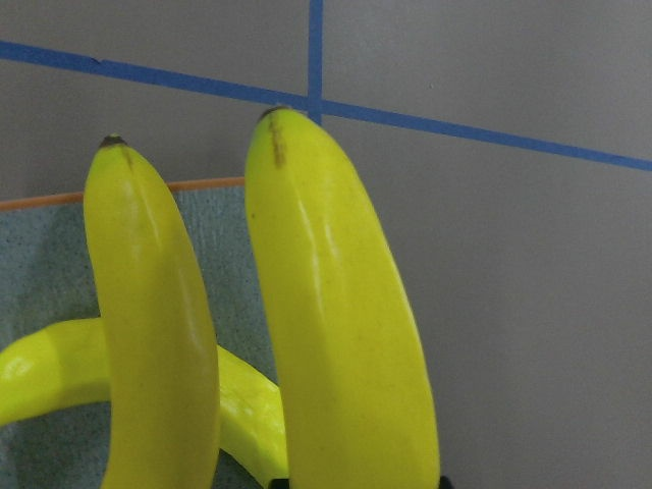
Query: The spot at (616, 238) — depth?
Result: roughly 42.7 centimetres
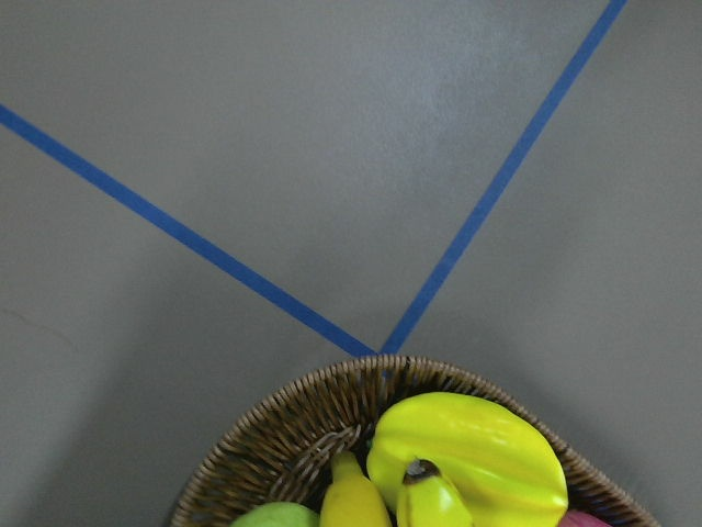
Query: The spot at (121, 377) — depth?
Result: roughly 30.0 centimetres
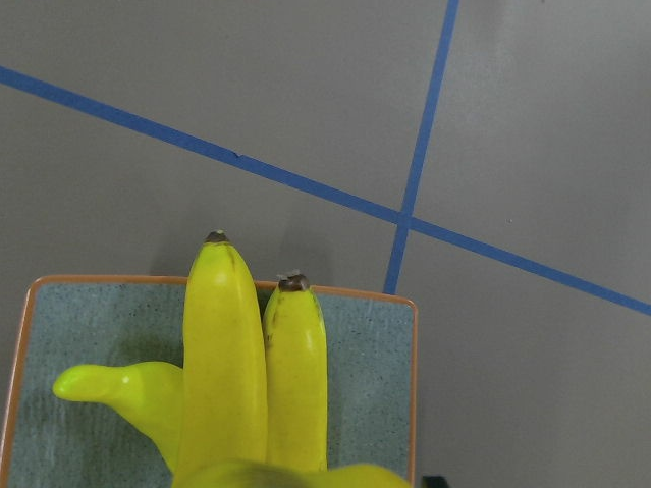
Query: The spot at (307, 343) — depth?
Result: roughly 24.3 centimetres
